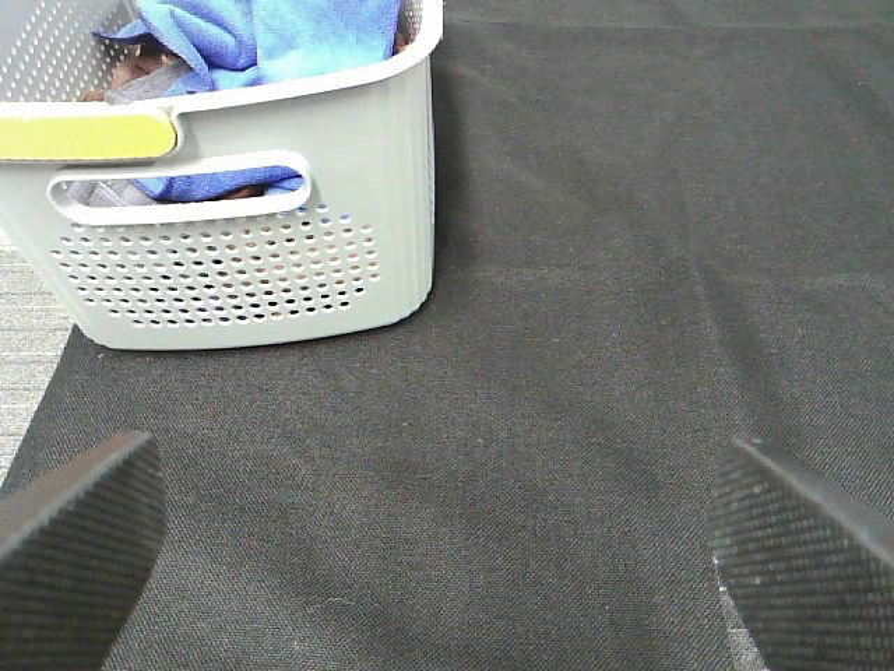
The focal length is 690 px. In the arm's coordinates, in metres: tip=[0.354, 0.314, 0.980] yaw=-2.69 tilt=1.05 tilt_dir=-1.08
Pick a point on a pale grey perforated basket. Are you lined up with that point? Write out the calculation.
Pale grey perforated basket: pixel (252, 266)
Going straight down, the gripper lands: below the picture
Offset right in the picture ≈ -0.113 m
Offset up in the picture ≈ 0.205 m
Picture right, in the arm's axes = (cos(yaw), sin(yaw)) = (cos(-2.69), sin(-2.69)) = (-0.900, -0.436)
Picture up, in the arm's axes = (-sin(yaw), cos(yaw)) = (0.436, -0.900)
Move = offset right × picture right + offset up × picture up = -0.113 × (-0.900, -0.436) + 0.205 × (0.436, -0.900) = (0.191, -0.135) m
Goal = tip + move = (0.354, 0.314) + (0.191, -0.135) = (0.545, 0.179) m
Length of the move = √(0.191² + (-0.135)²) = 0.234 m
Lined up (within 0.02 m)? 0.234 ≥ 0.02, so no
